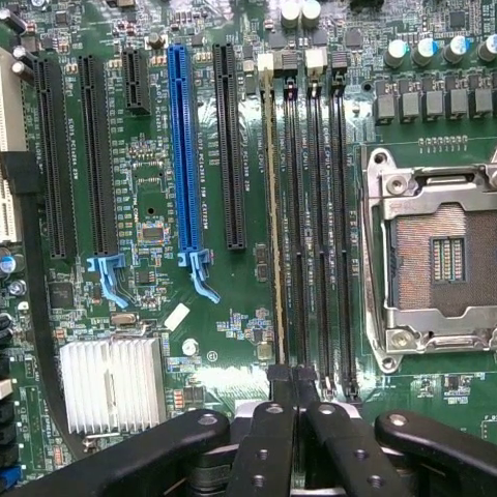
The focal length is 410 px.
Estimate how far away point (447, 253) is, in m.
0.184
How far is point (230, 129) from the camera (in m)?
0.182
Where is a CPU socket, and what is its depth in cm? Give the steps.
Location: (447, 230)
Opposite edges: (443, 167), (452, 351)
Apparent span = √((452 − 443)² + (351 − 167)²) = 184 px
Physical span ≈ 8.3 cm
Depth = focal length × physical span ÷ apparent span = 410 × 8.3 ÷ 184 = 18.5 cm
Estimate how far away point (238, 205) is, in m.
0.185
